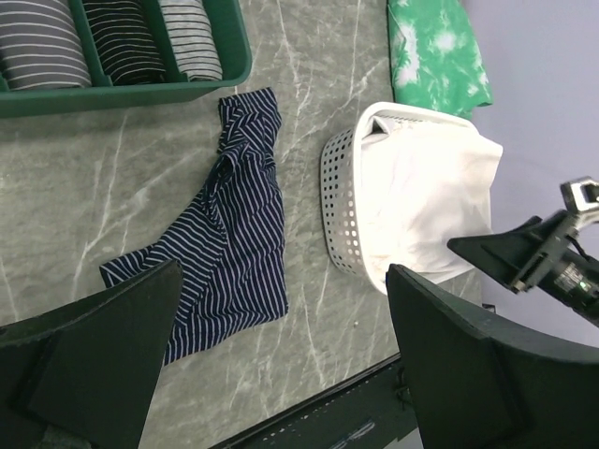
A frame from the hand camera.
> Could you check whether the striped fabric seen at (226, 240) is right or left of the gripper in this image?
left
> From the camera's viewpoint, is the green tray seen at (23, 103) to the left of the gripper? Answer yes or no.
yes
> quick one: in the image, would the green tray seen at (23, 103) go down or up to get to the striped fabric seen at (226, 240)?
down
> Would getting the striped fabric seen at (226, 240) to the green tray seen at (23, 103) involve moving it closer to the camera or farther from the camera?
closer
